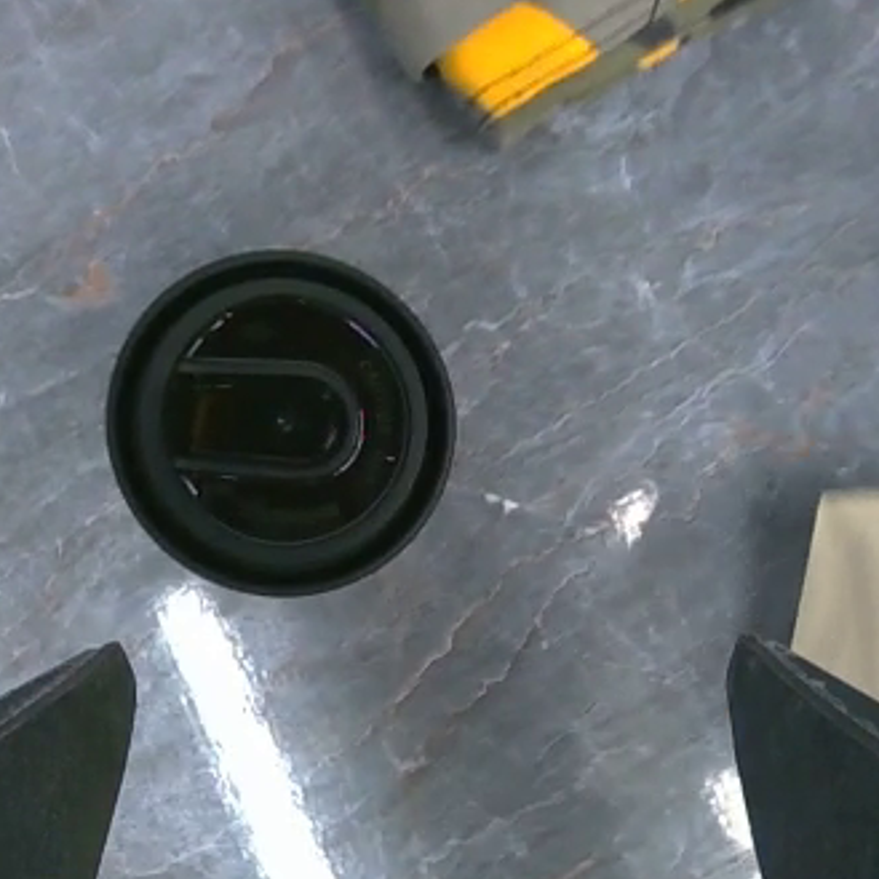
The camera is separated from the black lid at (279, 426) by 26 cm.
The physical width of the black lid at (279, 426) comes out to 9 cm.
